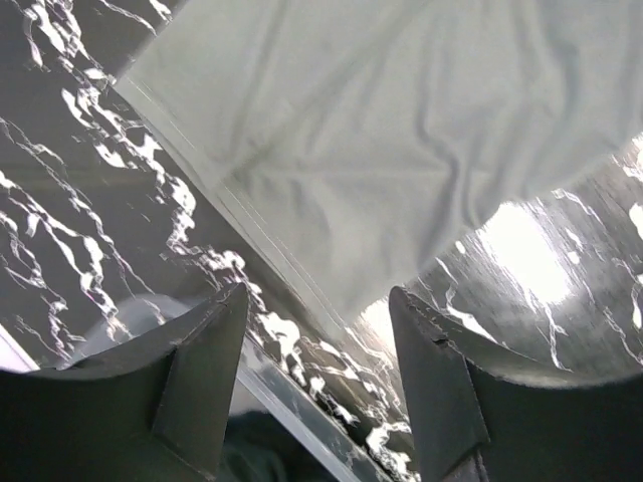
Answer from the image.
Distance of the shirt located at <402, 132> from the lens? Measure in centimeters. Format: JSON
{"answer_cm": 31.4}
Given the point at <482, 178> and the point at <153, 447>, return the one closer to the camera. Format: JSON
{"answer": "point at <153, 447>"}
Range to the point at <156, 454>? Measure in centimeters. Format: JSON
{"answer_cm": 7.2}
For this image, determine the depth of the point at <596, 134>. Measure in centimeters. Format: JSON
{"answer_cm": 29.7}
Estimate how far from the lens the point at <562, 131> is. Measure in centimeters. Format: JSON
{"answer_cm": 29.9}
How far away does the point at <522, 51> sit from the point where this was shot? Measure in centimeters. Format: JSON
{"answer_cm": 29.1}
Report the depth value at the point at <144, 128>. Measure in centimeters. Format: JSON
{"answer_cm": 33.8}
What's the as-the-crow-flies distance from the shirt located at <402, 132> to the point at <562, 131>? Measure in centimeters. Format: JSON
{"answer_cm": 12.2}
